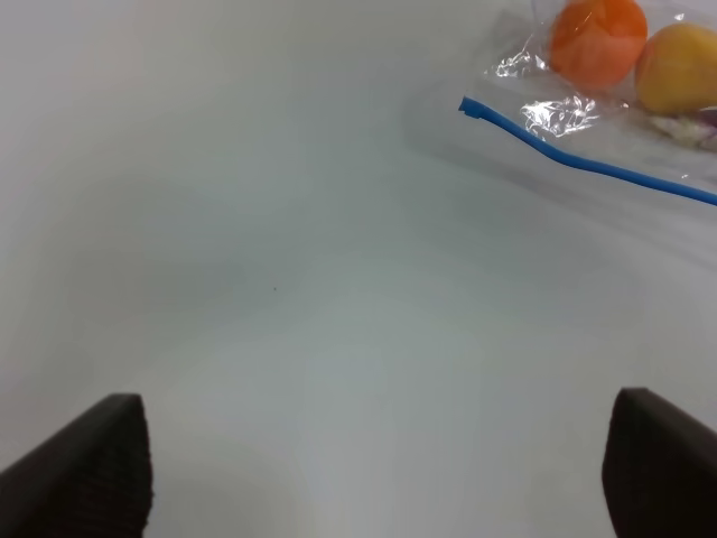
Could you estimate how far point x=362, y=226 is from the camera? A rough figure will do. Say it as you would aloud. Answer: four hundred eighty-eight millimetres
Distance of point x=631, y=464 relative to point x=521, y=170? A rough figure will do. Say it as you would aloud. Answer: four hundred fifty-two millimetres
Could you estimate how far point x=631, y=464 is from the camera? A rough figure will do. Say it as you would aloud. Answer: one hundred two millimetres
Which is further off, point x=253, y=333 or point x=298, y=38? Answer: point x=298, y=38
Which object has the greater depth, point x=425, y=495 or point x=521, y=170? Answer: point x=521, y=170
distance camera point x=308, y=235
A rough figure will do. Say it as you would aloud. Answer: four hundred seventy-nine millimetres
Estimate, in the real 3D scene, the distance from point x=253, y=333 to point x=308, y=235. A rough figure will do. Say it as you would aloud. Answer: eighty-four millimetres
